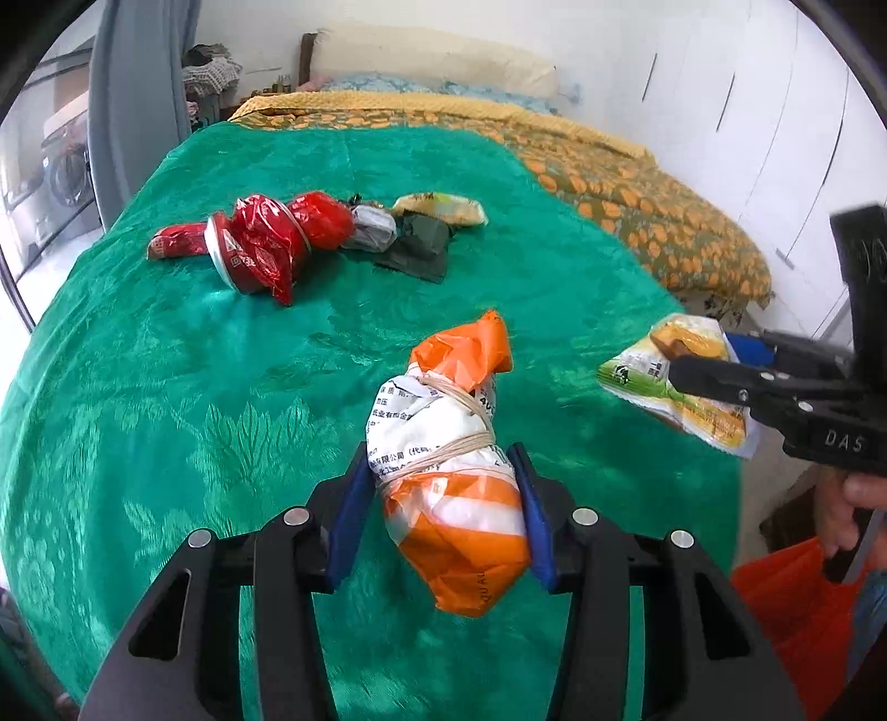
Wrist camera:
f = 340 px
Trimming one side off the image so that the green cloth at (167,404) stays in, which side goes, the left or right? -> right
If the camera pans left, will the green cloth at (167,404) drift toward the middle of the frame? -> yes
